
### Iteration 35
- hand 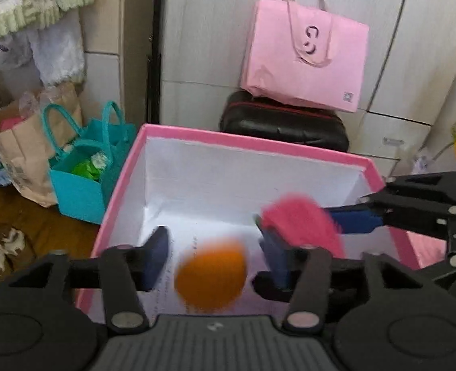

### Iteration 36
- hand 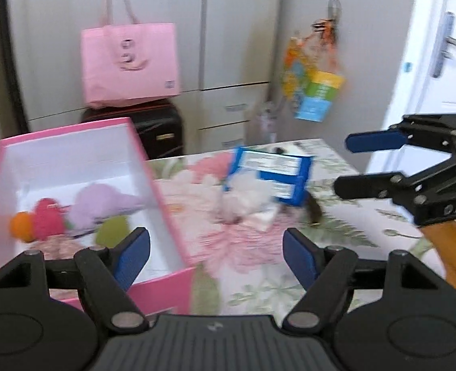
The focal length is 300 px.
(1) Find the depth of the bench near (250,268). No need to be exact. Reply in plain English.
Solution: The estimated depth of the bench near (250,268) from the camera is 374 mm.
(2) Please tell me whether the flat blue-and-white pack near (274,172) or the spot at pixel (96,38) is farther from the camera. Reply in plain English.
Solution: When the flat blue-and-white pack near (274,172) and the spot at pixel (96,38) are compared by camera distance, the farther is the spot at pixel (96,38).
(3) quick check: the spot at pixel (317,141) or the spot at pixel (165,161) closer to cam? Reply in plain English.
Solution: Depth-wise, of the spot at pixel (317,141) and the spot at pixel (165,161), the nearer is the spot at pixel (165,161).
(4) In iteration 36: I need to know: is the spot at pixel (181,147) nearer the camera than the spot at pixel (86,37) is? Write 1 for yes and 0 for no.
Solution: 0
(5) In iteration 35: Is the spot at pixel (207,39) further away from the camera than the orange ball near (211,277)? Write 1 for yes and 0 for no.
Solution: 1
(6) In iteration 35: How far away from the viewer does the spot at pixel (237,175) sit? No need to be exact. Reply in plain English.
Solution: Measured from the camera, the spot at pixel (237,175) is 264 mm away.
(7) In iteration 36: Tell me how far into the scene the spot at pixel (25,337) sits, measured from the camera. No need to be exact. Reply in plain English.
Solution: The distance between the lens and the spot at pixel (25,337) is 48 mm.
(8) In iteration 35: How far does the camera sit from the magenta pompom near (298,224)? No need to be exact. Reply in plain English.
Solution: From the lens, the magenta pompom near (298,224) is about 156 mm away.
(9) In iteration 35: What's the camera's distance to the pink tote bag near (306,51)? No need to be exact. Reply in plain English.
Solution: In camera coordinates, the pink tote bag near (306,51) has a depth of 698 mm.
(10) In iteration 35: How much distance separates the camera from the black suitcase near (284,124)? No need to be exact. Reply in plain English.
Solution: The distance between the lens and the black suitcase near (284,124) is 752 mm.
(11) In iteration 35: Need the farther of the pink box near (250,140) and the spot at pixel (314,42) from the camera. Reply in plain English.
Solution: For the pink box near (250,140) versus the spot at pixel (314,42), the deeper object is the spot at pixel (314,42).
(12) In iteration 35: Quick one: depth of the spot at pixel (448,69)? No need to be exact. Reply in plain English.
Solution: The camera sees the spot at pixel (448,69) at a depth of 811 mm.
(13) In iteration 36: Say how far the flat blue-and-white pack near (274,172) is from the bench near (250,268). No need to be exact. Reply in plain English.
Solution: The Euclidean distance from the flat blue-and-white pack near (274,172) to the bench near (250,268) measures 152 mm.
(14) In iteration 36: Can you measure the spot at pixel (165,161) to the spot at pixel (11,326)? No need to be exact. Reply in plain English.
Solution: The distance from the spot at pixel (165,161) to the spot at pixel (11,326) is 493 mm.
